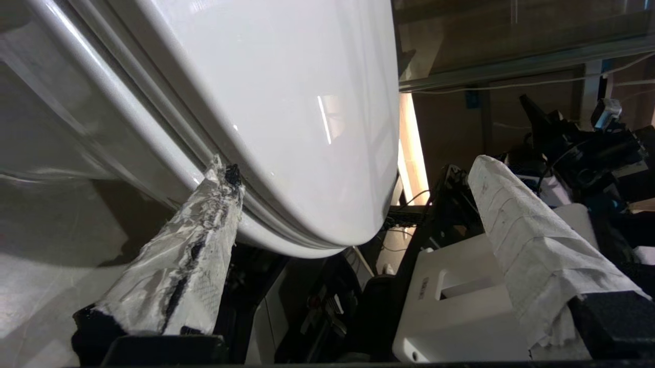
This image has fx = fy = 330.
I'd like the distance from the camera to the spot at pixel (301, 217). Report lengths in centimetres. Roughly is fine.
24 centimeters
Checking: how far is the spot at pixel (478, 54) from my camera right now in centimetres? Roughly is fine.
129 centimeters
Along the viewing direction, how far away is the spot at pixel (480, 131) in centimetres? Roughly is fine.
133 centimeters
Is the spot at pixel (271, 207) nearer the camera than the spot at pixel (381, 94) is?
yes
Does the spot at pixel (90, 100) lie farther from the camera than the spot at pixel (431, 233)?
no
